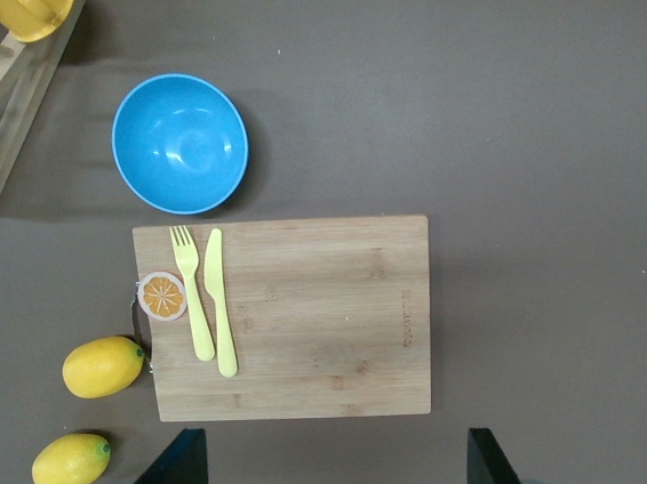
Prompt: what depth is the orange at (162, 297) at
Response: 49.9cm from the camera.

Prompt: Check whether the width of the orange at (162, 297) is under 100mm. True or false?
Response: True

